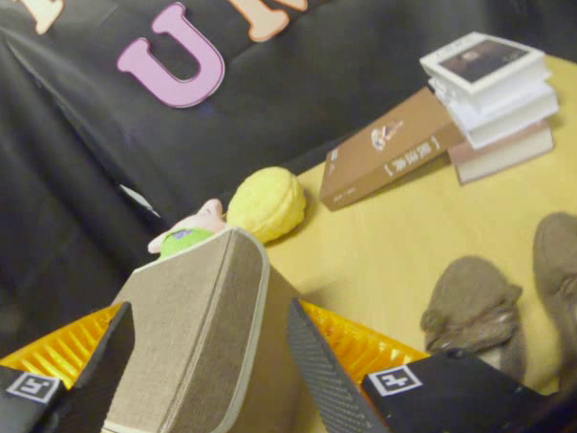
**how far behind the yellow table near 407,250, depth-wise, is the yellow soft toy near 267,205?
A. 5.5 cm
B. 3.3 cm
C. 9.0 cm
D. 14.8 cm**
D.

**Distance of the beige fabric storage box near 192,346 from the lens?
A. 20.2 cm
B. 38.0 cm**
A.

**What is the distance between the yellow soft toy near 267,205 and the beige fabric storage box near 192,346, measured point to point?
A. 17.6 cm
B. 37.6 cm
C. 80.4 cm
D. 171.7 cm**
B.

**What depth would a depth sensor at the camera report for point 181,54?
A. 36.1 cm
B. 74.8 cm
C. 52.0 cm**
B.

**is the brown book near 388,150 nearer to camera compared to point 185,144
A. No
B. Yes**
B.

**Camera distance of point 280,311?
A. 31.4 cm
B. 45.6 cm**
A.

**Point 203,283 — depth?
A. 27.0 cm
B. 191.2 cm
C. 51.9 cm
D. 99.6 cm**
A.

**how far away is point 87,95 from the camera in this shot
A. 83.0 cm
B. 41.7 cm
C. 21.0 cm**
A.

